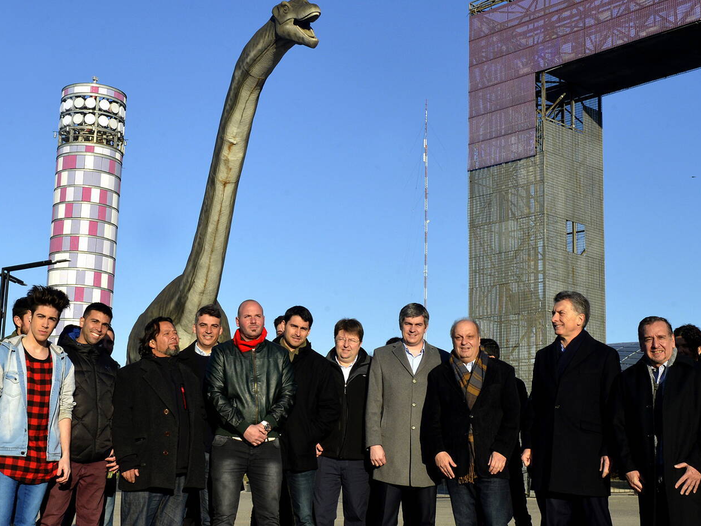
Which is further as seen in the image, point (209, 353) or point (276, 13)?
point (276, 13)

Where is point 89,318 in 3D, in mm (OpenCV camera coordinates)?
(-1831, 391, 6499)

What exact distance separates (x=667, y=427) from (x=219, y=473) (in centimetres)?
290

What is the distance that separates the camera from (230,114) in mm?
8985

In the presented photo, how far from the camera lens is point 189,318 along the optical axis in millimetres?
9387

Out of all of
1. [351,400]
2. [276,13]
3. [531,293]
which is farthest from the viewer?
[531,293]

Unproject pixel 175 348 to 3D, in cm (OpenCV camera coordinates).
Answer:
(-123, 60, 652)

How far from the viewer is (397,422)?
21.9 ft

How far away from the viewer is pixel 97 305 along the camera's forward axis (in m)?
6.69

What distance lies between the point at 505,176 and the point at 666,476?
51442 millimetres

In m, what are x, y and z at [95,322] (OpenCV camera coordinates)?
(-1.78, 0.41, 6.48)

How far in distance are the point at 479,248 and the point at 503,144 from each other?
648 cm

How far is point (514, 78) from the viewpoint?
54580mm

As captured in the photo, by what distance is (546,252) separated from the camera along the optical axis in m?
55.3

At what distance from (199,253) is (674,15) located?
43876 millimetres

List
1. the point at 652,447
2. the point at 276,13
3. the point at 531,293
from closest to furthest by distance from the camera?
1. the point at 652,447
2. the point at 276,13
3. the point at 531,293

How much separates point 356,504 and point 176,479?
1331 millimetres

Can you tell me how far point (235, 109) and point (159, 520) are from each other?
4251 mm

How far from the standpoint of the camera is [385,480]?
6.59 metres

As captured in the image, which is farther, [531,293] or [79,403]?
[531,293]

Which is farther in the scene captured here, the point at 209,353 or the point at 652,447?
the point at 209,353

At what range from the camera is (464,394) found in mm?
6475

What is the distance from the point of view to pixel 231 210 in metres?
9.15
